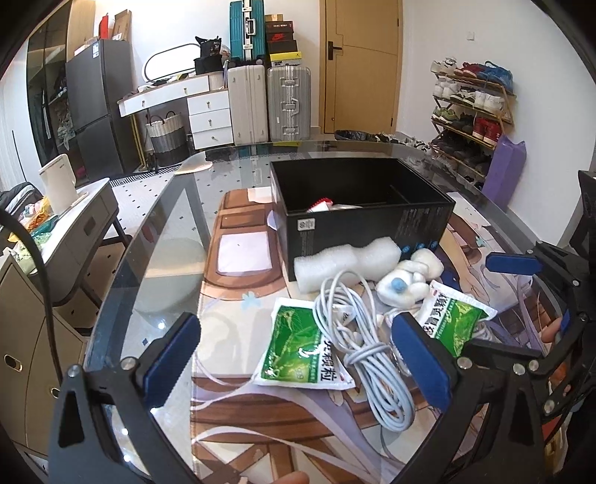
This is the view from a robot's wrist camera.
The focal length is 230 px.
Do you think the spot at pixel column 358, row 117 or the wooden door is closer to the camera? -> the wooden door
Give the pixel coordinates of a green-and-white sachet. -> column 298, row 352
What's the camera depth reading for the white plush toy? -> 0.178 m
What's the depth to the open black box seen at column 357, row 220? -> 0.177 m
